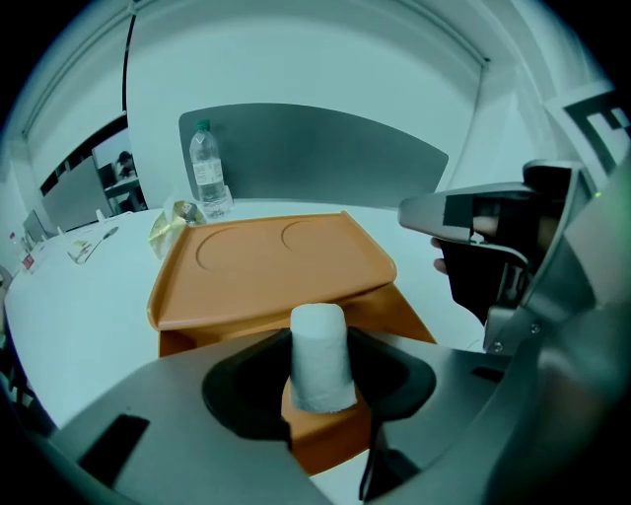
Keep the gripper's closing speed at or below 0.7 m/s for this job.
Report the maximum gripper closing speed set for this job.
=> The maximum gripper closing speed is 0.7 m/s.
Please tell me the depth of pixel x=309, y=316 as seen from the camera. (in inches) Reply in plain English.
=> Maybe 4 inches.
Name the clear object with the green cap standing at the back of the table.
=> It is a plastic bottle.
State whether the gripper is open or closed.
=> The gripper is closed around an object.
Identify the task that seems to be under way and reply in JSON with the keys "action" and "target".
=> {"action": "moving a held item into or out of a container", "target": "white cylindrical object"}
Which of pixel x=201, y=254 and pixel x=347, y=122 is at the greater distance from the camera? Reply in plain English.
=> Pixel x=347, y=122 is further.
